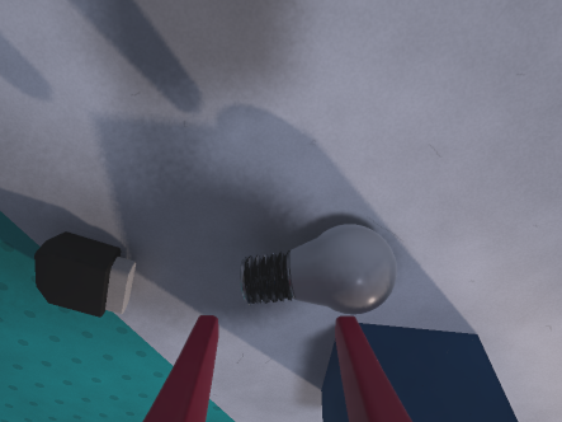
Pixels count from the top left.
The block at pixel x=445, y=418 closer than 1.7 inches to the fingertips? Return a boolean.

false

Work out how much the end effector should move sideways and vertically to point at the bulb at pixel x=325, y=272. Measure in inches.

0.6 right and 0.5 up

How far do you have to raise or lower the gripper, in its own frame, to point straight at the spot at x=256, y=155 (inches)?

1.7 up

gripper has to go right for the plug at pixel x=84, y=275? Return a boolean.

false

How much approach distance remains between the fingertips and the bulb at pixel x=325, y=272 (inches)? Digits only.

0.3

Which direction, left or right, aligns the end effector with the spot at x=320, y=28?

right

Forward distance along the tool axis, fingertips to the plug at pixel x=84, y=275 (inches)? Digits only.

1.1

